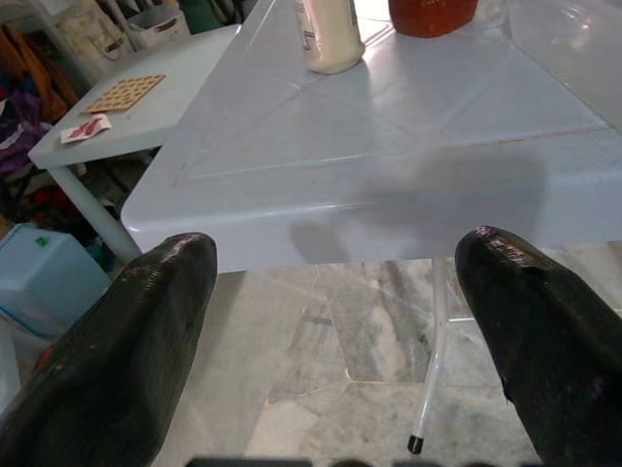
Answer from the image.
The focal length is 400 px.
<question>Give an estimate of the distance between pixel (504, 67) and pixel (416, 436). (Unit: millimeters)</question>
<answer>693 mm</answer>
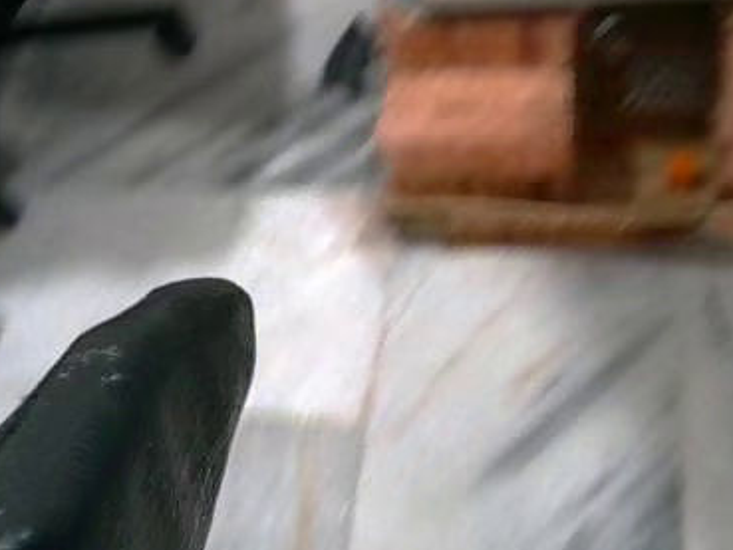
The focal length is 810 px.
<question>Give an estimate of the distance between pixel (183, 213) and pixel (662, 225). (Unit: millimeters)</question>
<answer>559 mm</answer>
